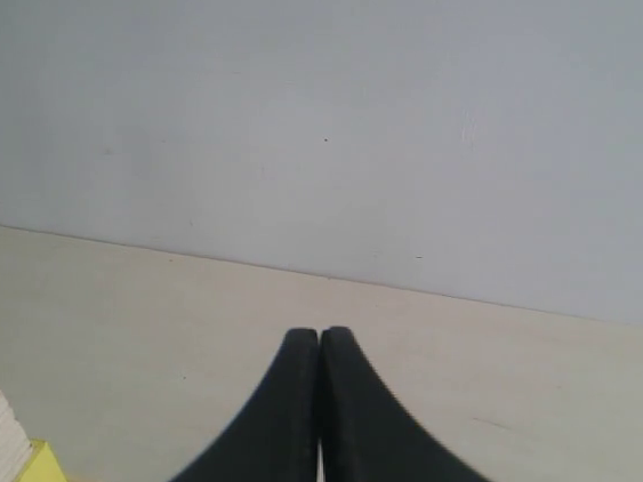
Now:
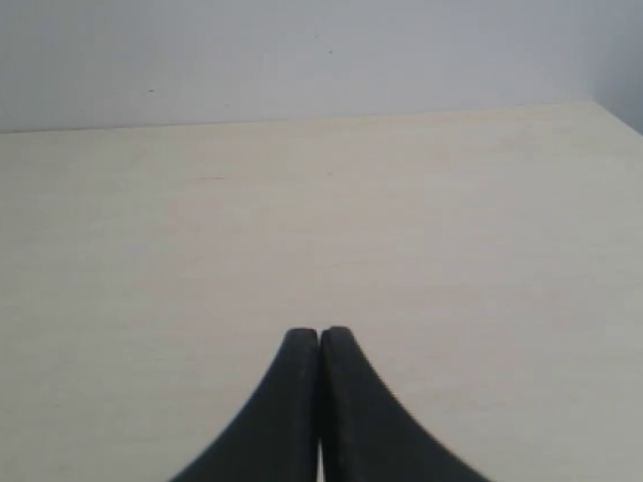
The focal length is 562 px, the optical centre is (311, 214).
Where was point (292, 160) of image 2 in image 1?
[595, 413]
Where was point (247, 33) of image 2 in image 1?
[555, 223]
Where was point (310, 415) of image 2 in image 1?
on the gripper
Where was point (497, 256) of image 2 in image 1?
out of view
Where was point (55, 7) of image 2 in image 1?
[336, 167]
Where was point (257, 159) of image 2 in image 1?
[545, 396]
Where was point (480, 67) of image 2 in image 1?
out of view
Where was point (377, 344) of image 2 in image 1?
out of view
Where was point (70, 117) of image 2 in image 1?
[324, 265]
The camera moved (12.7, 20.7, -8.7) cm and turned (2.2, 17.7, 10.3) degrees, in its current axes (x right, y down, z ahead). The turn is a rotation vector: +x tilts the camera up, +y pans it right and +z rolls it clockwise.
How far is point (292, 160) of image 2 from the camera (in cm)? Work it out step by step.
Same point in image 1: (595, 413)
Lens distortion: small
With the camera's turn undone = (595, 413) rotated by (-2.2, -17.7, -10.3) degrees = (433, 381)
Shift in y = 381 - 160 = 221 px
Pixels from centre = 381 - 214 = 167 px
Depth = (focal length * move down - pixels from centre * move ahead) / shift = (562 * 20.7 - 167 * (-8.7)) / 221 = (11633.4 - (-1452.9)) / 221 = 13086.3 / 221 = 59.2 cm
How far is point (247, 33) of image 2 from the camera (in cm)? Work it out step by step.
Same point in image 1: (555, 223)
Lens distortion: small
With the camera's turn undone = (555, 223) rotated by (-2.2, -17.7, -10.3) degrees = (368, 218)
Shift in y = 218 - 33 = 185 px
Pixels from centre = 218 - 214 = 4 px
Depth = (focal length * move down - pixels from centre * move ahead) / shift = (562 * 20.7 - 4 * (-8.7)) / 185 = (11633.4 - (-34.8)) / 185 = 11668.2 / 185 = 63.1 cm
